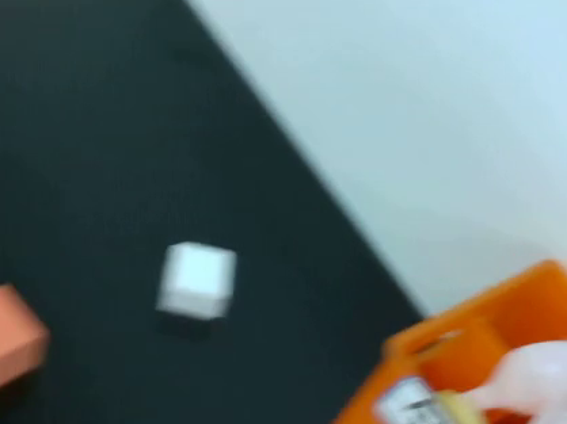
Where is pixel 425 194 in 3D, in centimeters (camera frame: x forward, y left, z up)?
(57.1, -9.9, 1.3)

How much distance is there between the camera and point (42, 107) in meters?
0.56

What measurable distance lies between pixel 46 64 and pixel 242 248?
0.19 metres

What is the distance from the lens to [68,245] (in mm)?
498

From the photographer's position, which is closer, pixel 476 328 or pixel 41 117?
pixel 476 328

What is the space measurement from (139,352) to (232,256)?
9.2 cm

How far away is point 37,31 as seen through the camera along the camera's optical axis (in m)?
0.59

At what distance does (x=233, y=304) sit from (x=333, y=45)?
21.1 cm

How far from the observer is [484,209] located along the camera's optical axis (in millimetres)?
536

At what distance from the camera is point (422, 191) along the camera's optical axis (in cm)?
57.3

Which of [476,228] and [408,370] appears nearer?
[408,370]

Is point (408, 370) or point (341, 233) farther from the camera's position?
point (341, 233)

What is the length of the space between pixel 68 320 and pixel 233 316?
96 millimetres

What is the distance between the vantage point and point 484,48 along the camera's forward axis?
1.659 ft

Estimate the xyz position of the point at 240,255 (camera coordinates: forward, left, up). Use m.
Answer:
(0.532, 0.028, -0.028)

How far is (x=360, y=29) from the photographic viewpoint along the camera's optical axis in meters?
0.58

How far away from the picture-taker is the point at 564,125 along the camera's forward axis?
1.555ft

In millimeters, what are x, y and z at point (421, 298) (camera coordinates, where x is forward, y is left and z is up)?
(586, -99, -63)

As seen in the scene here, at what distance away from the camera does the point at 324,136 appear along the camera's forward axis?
622 mm

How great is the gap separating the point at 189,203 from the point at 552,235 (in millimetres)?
233

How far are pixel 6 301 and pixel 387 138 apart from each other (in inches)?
11.08
